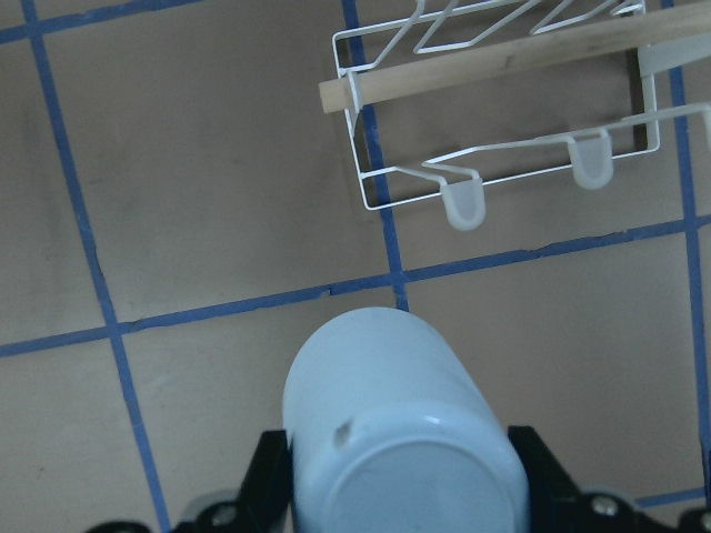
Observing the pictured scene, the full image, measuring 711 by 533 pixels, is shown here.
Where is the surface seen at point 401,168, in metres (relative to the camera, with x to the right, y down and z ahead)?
(0.035, -0.078, 0.401)

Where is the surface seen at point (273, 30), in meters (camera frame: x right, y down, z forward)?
(-0.062, -0.179, 0.387)

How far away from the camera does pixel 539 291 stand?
428mm

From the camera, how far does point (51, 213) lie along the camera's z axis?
41.1 cm

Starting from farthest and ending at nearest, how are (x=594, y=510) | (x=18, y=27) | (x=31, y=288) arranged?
(x=31, y=288) → (x=18, y=27) → (x=594, y=510)

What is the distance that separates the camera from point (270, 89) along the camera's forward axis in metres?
0.395

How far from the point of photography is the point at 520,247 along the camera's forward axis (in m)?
0.421

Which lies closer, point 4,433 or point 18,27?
point 18,27

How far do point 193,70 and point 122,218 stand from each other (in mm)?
129

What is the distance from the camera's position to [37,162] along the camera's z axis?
0.403 meters

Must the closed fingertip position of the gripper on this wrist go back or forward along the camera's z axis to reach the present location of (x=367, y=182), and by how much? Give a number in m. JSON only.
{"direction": "forward", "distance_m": 0.248}

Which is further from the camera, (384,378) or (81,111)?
(81,111)

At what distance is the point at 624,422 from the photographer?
452mm

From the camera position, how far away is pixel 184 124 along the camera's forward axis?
39.9 centimetres

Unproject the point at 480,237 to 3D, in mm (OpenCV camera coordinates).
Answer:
(100, -25, 419)

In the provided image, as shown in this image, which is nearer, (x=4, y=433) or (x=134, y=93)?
(x=134, y=93)

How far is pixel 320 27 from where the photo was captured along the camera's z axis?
1.270 feet

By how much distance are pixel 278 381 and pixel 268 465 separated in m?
0.317

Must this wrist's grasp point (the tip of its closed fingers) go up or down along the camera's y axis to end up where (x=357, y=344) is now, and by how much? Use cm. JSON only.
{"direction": "up", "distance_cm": 3.3}

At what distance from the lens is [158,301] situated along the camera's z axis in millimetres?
426

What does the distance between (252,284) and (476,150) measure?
0.209 m

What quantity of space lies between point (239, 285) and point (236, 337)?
0.145 ft

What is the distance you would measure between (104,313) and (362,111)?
0.268m

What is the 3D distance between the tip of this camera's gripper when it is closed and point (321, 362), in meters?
0.037

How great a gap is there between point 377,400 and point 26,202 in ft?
1.295

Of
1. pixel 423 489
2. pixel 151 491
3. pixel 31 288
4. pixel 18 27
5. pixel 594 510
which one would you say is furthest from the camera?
pixel 151 491

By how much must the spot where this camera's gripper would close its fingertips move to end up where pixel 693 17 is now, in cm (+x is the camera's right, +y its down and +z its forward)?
(13.4, -16.7, 6.2)
